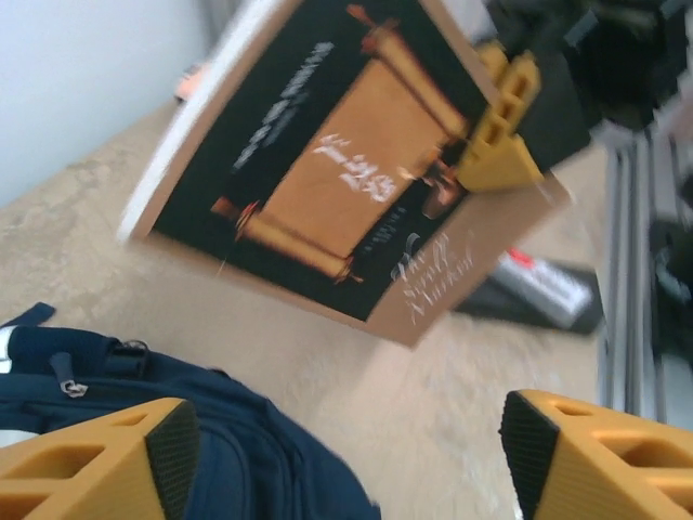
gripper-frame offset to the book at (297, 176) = Left 0.9 inches, then up 1.1 inches, then forward 3.9 inches.
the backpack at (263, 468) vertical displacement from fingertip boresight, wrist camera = Down 6.4 inches.
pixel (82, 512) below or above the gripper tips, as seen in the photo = Below.
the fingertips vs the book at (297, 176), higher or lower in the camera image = Lower.
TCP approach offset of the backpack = 4.3 inches.
